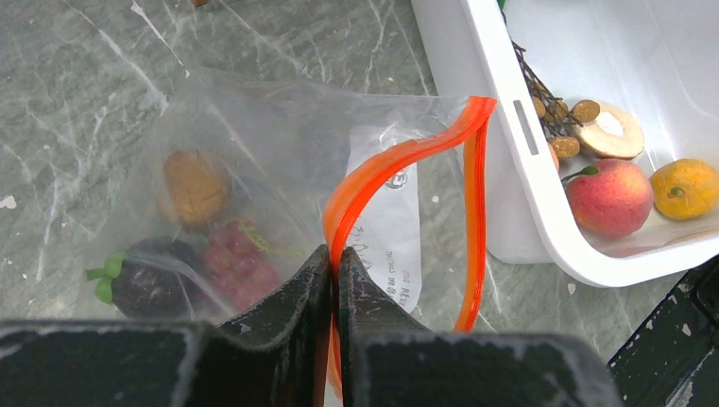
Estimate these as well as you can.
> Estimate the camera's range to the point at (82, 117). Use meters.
0.345 meters
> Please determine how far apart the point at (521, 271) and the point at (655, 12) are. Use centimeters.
33.8 centimeters
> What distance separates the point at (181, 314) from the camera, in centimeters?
32.1 centimeters
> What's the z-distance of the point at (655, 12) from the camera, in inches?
18.1 inches
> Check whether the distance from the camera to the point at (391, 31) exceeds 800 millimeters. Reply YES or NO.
NO
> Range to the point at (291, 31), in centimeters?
40.5 centimeters
